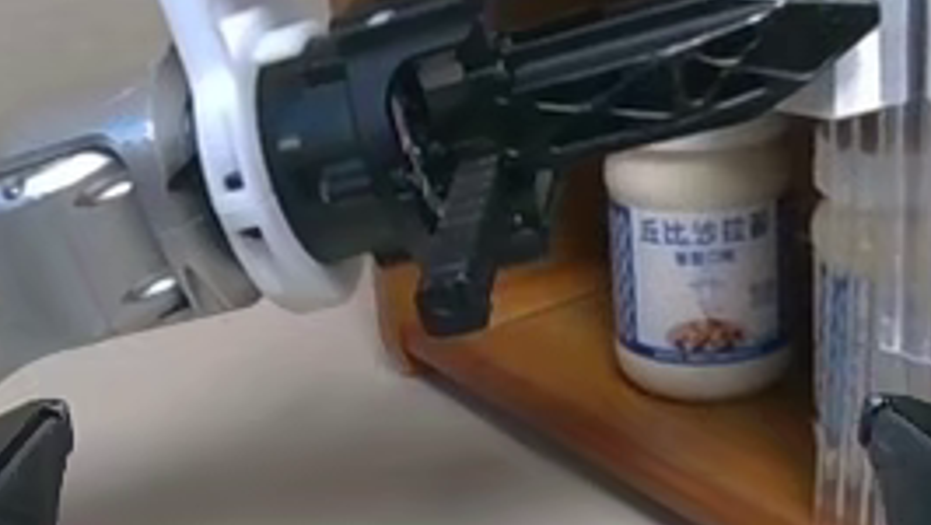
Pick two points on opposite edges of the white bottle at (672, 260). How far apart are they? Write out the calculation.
Real span ≈ 4.5 cm
Edges: (614, 264), (778, 255)
Span in the image = √((778 − 614)² + (264 − 255)²) = 164 px
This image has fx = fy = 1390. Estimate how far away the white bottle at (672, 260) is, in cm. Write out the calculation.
Distance from the camera = focal length × real span / span in the image = 1390 × 4.5 / 164 = 38.1 cm
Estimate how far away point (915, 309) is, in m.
0.285
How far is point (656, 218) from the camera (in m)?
0.381
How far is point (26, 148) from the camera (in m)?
0.301
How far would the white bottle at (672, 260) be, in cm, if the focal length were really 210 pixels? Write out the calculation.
Distance from the camera = focal length × real span / span in the image = 210 × 4.5 / 164 = 5.8 cm
